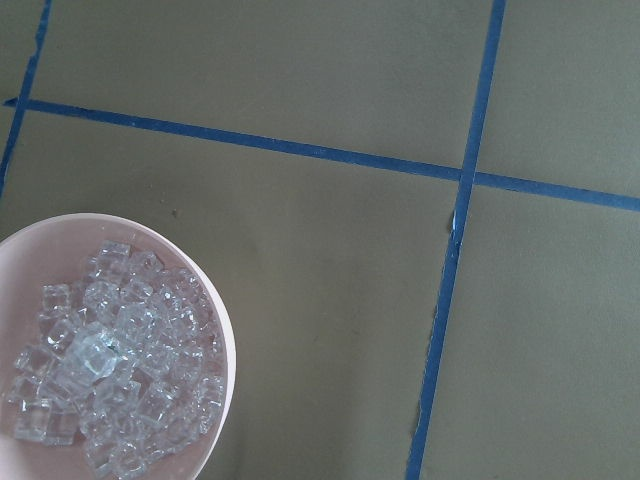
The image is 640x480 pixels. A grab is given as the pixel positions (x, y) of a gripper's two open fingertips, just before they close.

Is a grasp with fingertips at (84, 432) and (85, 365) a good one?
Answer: No

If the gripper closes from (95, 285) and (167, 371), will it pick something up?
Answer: No

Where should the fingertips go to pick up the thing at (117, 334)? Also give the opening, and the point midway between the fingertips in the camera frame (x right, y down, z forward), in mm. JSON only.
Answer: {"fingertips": [[86, 315], [122, 386]], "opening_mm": 58, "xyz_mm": [-158, 82, 337]}

